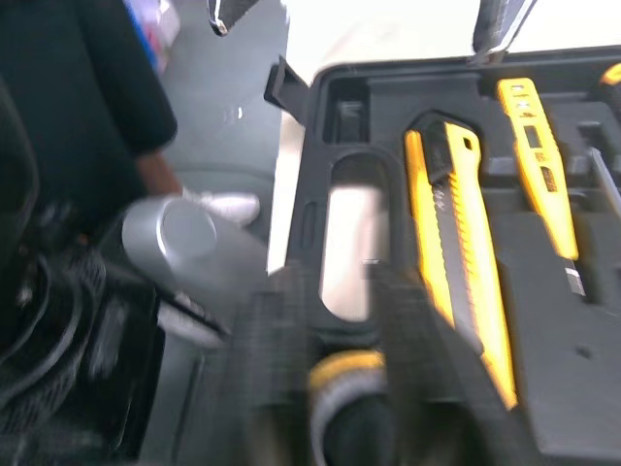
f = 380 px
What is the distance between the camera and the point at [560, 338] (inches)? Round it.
5 inches.
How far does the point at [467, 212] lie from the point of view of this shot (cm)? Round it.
16 centimeters.
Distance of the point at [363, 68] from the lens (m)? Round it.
0.22 meters.
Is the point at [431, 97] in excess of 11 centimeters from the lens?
Yes.
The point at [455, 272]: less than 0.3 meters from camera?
Yes.
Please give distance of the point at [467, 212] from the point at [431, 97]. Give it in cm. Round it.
8 centimeters.
